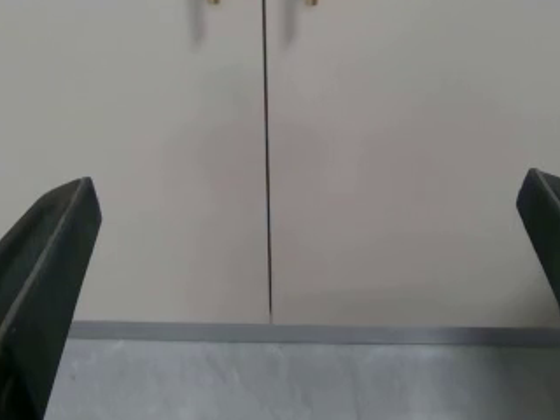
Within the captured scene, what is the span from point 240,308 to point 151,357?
0.209 m

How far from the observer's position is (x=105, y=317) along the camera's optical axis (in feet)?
2.626

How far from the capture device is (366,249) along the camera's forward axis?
0.721m

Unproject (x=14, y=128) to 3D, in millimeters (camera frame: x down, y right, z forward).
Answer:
(-86, -279, 595)

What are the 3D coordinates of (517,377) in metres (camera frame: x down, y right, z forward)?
(0.262, 0.371, 0.888)

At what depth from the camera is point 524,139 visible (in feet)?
2.002

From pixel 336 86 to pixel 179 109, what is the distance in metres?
0.161

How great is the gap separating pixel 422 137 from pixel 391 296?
0.860ft

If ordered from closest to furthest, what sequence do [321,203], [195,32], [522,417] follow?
1. [195,32]
2. [321,203]
3. [522,417]

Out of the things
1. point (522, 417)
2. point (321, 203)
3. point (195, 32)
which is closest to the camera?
point (195, 32)

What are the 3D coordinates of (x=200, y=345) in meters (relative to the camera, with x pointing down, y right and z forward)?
(0.220, -0.128, 0.920)

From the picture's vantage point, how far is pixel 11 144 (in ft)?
1.995

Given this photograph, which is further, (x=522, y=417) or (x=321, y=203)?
(x=522, y=417)

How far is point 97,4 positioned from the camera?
0.512 m

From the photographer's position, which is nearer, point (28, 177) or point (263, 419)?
point (28, 177)

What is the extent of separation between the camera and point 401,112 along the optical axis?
0.590 meters

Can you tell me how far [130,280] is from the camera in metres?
0.753

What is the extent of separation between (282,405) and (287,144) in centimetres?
43.4

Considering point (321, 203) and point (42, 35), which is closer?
point (42, 35)

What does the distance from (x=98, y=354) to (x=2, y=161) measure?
0.404 metres

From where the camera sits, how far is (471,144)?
615mm

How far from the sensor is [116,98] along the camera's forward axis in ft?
1.885

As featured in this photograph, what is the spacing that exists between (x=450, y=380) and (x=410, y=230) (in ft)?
1.047
